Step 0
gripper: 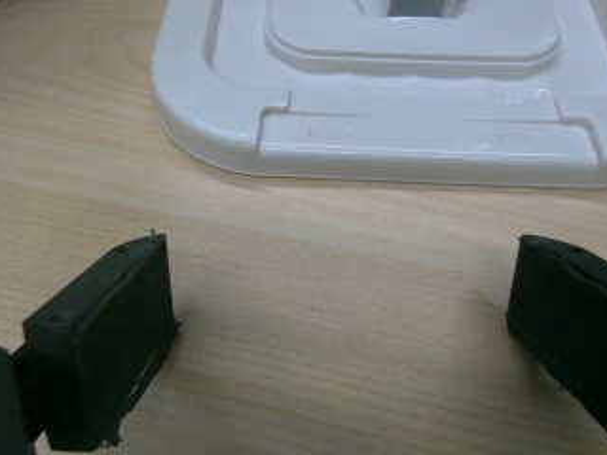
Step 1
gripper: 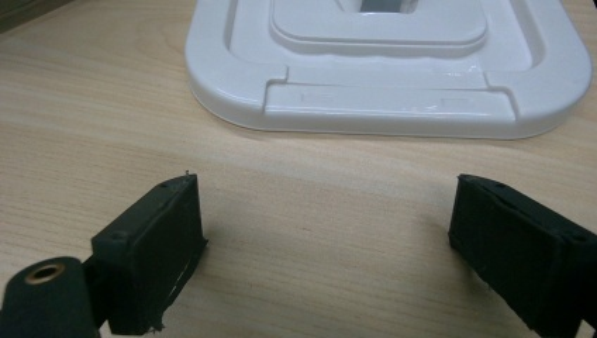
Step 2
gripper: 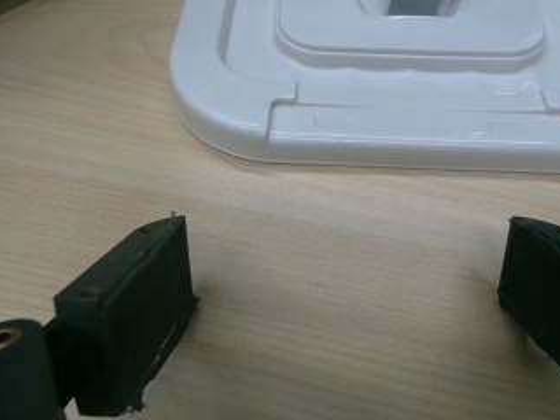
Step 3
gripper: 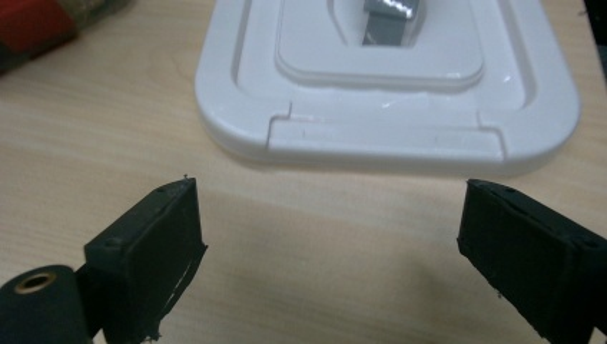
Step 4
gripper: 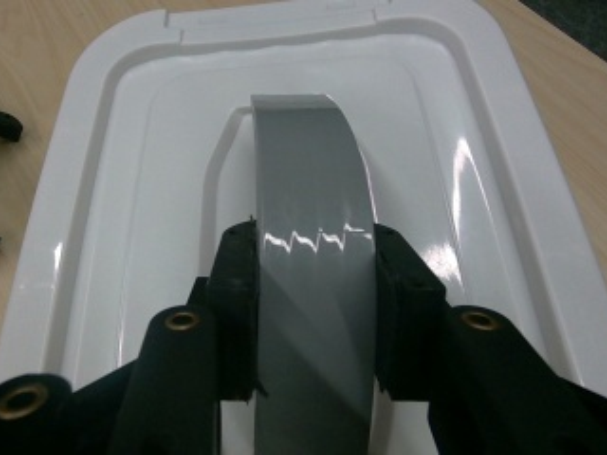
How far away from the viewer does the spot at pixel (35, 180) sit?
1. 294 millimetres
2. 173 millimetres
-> 1.
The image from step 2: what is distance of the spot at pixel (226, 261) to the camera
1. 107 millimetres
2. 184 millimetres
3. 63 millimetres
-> 1.
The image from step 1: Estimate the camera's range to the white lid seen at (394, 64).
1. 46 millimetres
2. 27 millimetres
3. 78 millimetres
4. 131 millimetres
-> 4.
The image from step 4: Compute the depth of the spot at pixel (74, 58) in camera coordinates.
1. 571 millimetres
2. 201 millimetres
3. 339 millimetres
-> 3.
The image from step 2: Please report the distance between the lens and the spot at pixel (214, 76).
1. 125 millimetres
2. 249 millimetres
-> 1.
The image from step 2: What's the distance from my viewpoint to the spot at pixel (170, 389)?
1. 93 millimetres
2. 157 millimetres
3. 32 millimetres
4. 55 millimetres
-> 1.
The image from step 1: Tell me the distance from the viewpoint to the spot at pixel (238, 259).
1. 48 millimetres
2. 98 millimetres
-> 2.
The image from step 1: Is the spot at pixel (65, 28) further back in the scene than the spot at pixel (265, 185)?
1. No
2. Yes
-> 2.
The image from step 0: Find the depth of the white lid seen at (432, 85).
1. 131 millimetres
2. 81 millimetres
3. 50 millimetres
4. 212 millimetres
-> 1.
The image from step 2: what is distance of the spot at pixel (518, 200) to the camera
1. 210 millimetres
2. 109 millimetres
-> 2.
